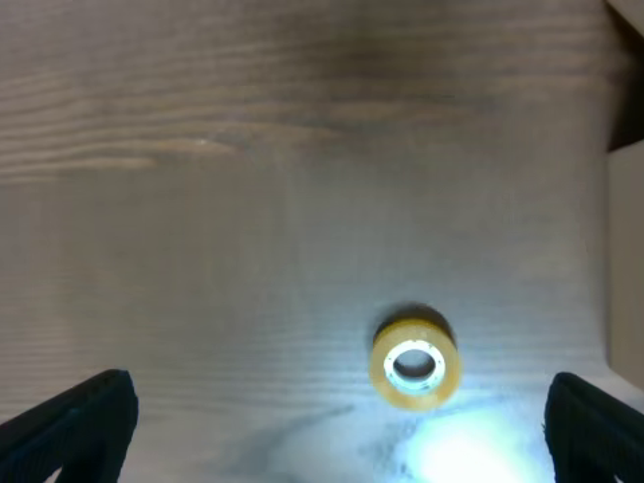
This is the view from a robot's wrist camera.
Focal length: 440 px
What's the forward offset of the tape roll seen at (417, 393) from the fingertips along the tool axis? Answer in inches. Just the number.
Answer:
5.1
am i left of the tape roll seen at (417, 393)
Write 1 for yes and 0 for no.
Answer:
1
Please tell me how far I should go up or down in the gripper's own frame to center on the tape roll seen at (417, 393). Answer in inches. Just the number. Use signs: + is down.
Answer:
5.1
